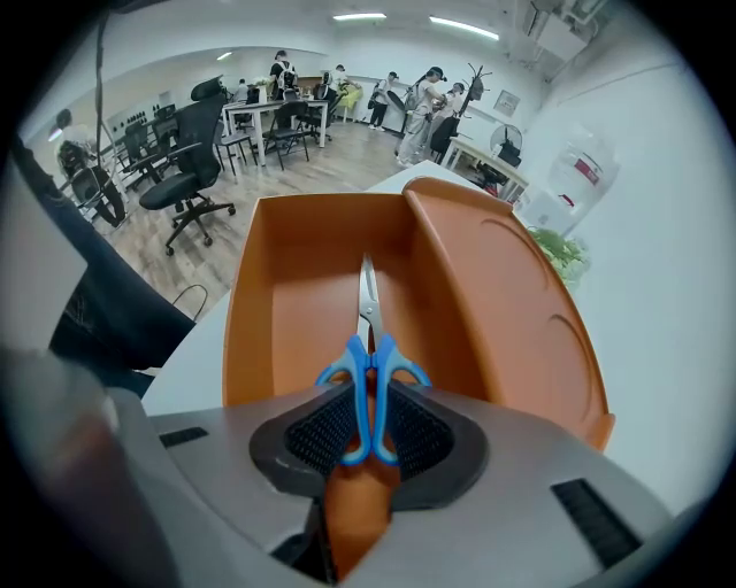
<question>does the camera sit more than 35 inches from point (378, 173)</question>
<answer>yes</answer>
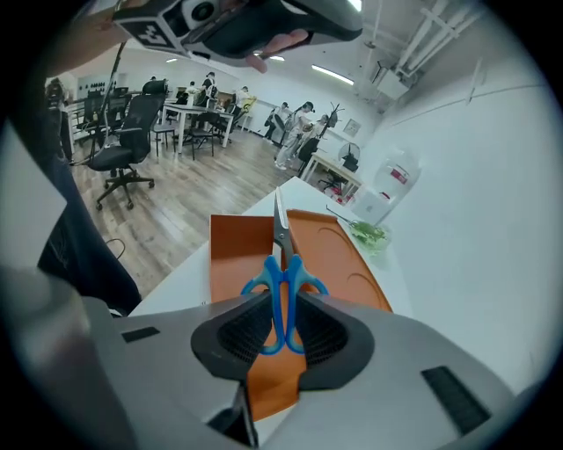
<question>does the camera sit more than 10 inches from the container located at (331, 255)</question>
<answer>no</answer>
